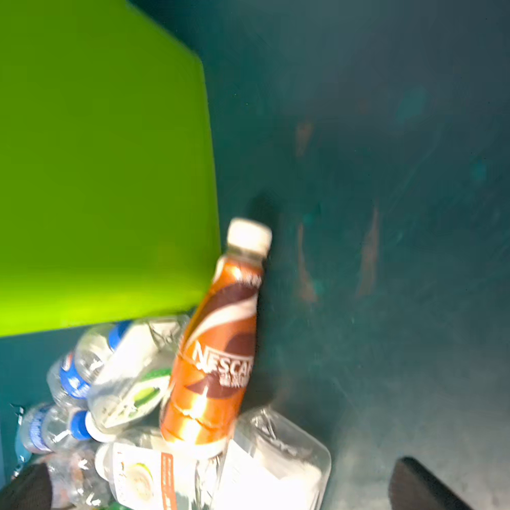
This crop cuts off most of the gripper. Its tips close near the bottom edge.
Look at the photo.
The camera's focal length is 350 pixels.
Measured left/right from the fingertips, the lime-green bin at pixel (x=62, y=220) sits 83 mm left.
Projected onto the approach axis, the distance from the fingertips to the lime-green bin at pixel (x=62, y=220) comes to 133 mm.
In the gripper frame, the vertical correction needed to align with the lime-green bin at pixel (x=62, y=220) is 29 mm up.
